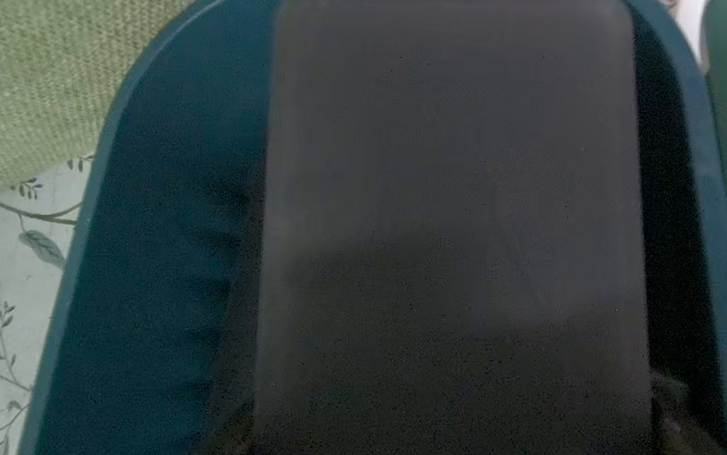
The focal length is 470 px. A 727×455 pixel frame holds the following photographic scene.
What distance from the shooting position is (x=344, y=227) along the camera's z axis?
0.088 metres

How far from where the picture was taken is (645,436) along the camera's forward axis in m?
0.078

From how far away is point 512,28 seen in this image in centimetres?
8.1

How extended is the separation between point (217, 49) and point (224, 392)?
10.8cm

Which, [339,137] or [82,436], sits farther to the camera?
[82,436]

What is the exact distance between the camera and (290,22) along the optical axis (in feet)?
0.292

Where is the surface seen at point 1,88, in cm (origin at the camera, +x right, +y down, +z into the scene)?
(-11.4, -4.4, 17.3)

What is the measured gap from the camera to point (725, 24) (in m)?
0.099

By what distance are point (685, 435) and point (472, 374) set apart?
0.038 meters

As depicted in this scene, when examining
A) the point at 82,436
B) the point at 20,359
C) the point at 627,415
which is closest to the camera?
the point at 627,415

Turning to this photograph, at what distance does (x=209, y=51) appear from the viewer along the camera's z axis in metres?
0.161

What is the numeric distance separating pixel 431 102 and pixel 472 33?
0.59 inches

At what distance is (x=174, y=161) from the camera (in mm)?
171

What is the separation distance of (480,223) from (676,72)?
5.8cm

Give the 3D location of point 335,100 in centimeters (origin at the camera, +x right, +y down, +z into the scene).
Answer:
(-0.5, -2.2, 8.8)

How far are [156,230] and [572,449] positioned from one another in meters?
0.138

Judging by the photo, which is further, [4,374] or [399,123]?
[4,374]

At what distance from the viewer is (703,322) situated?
86 millimetres

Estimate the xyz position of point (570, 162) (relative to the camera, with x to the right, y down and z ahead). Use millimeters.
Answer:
(38, -11, 79)

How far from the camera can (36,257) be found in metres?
0.252

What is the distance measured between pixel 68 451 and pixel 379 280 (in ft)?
0.358

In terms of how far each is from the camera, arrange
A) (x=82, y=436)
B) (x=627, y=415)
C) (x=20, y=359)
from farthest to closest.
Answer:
(x=20, y=359)
(x=82, y=436)
(x=627, y=415)

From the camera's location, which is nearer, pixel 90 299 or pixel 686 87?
pixel 686 87
